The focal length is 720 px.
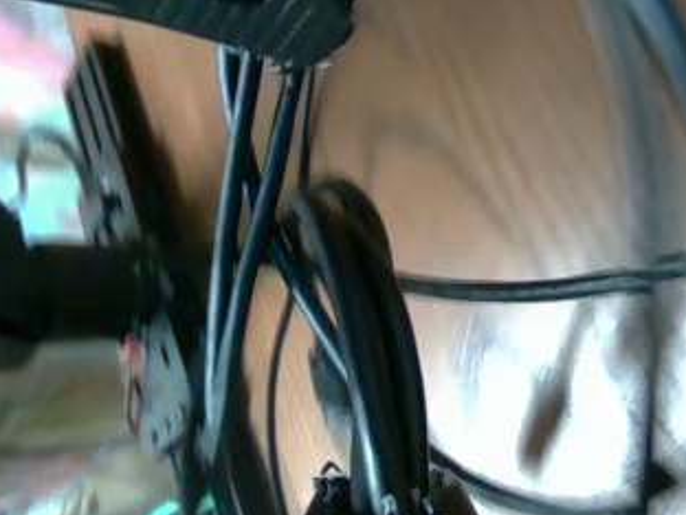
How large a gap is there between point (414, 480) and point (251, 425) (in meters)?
0.32

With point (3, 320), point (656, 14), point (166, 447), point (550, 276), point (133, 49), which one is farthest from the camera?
point (133, 49)

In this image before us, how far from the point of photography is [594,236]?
249 millimetres

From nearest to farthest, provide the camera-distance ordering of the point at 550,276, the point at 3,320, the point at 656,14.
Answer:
the point at 656,14 < the point at 550,276 < the point at 3,320

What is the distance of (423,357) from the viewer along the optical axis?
1.006ft

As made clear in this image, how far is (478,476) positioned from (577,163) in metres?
0.13

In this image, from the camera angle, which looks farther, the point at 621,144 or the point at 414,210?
the point at 414,210

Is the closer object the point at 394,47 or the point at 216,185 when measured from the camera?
the point at 394,47

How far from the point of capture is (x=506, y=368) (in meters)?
0.28

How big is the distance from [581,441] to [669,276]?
67mm

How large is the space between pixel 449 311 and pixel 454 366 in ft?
0.07

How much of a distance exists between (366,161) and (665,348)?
0.16m

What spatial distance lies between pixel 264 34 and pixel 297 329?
0.25 meters

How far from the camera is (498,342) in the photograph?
0.28 m

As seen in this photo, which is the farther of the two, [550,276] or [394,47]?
[394,47]

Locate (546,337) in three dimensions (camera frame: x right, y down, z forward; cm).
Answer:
(7.6, 3.0, 26.2)

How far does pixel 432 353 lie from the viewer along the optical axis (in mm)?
303

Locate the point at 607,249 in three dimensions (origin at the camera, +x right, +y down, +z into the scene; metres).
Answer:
(0.093, -0.003, 0.245)

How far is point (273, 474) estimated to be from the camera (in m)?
0.39

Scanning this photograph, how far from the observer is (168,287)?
1.407ft

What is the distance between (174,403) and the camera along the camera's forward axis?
406 mm

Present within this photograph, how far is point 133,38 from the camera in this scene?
1.710ft

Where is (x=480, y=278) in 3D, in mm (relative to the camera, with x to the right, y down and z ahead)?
(56, 9, 286)
